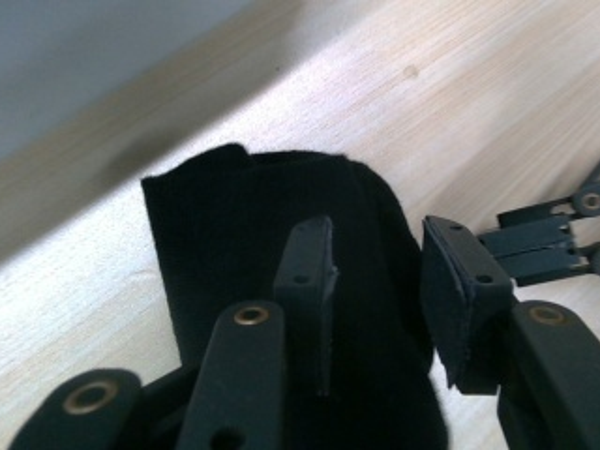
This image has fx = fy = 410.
Looking through the camera, the folded black cloth seen at (242, 263) is about 13cm away.
Subtracting the depth of the surface at (285, 210) from that of the surface at (385, 49) gives 3cm.
The camera sees the surface at (411, 30) at a depth of 16cm.
Seen from the camera, the surface at (357, 90) lies at a depth of 16cm.
In this image, the depth of the surface at (60, 325) is roughly 14cm.
